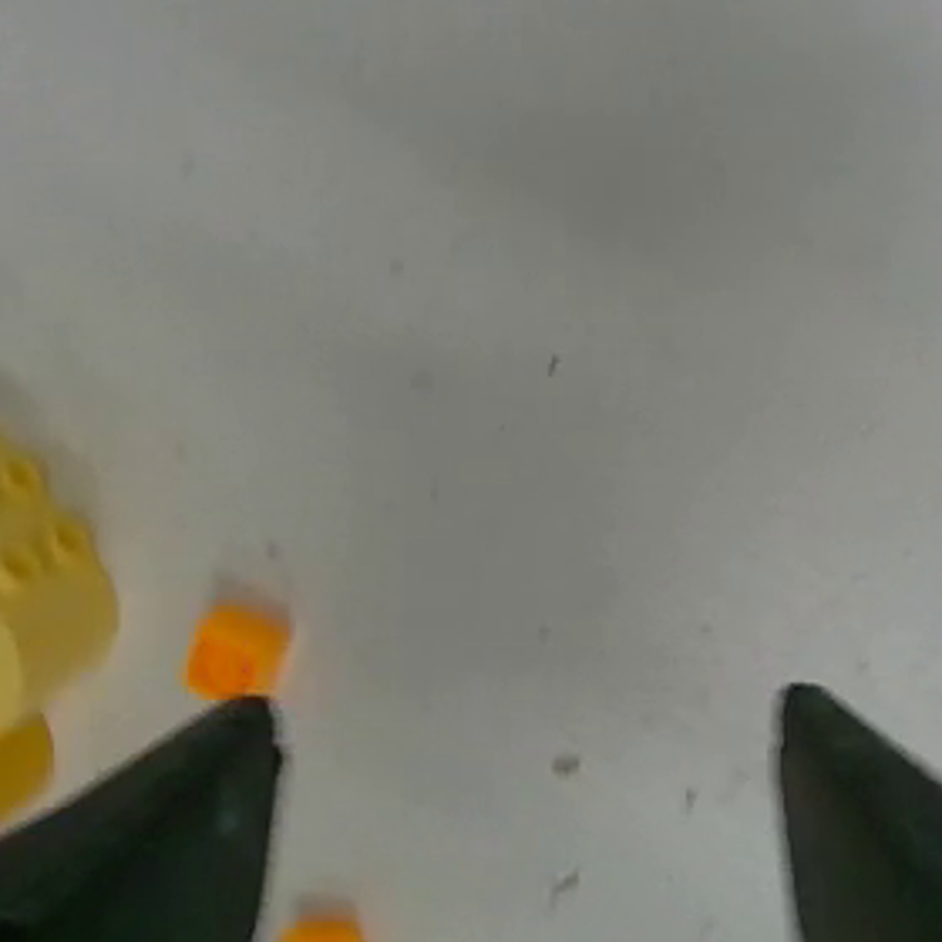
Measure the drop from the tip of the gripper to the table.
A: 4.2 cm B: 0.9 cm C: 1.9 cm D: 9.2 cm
D
